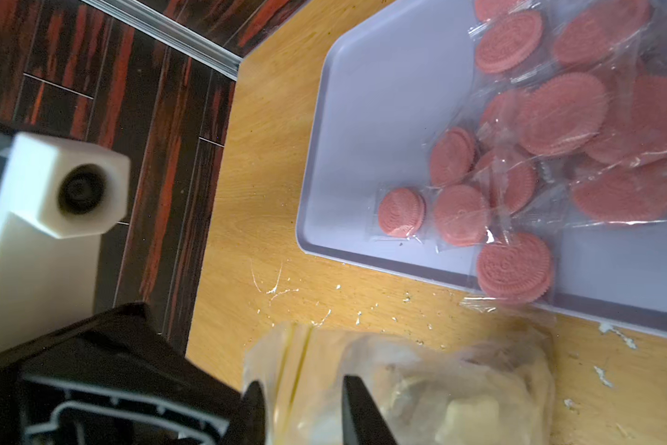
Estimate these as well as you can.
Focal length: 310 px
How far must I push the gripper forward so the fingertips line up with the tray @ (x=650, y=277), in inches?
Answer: 2.8
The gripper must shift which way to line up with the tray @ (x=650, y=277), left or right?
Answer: right
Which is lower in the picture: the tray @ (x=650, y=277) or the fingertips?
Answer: the fingertips
